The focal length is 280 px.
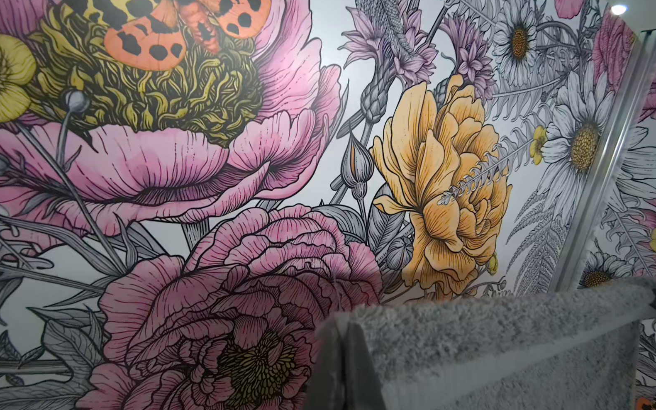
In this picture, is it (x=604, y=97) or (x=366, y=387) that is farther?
(x=604, y=97)

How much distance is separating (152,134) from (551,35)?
611 millimetres

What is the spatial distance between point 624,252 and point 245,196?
2.607 feet

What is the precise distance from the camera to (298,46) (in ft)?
0.905

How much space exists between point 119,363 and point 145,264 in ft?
0.305

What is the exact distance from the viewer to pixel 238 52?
25.4 cm

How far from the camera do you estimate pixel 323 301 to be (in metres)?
0.373

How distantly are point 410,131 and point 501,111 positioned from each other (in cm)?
19.7

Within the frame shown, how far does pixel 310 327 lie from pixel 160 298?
0.578 ft

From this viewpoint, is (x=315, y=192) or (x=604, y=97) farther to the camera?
(x=604, y=97)

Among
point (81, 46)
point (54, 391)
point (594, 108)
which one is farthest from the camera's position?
point (594, 108)

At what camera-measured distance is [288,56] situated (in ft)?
0.896

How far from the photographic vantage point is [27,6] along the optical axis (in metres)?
0.193

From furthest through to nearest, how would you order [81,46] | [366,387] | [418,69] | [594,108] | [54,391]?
[594,108] → [418,69] → [54,391] → [81,46] → [366,387]

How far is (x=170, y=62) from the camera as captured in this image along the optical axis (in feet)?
0.772

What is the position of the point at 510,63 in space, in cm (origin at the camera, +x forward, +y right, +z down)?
(41.8, 29.5, -21.3)

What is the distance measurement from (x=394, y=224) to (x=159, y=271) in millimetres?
280

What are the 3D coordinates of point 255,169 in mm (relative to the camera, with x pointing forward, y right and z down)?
(290, -73, -35)

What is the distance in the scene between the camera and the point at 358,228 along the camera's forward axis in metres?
0.369

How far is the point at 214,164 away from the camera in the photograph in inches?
10.71

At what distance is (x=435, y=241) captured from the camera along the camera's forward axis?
44.4 cm

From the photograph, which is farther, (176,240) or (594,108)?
(594,108)

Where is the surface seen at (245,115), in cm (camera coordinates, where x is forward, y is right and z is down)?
(27.2, -7.9, -8.2)
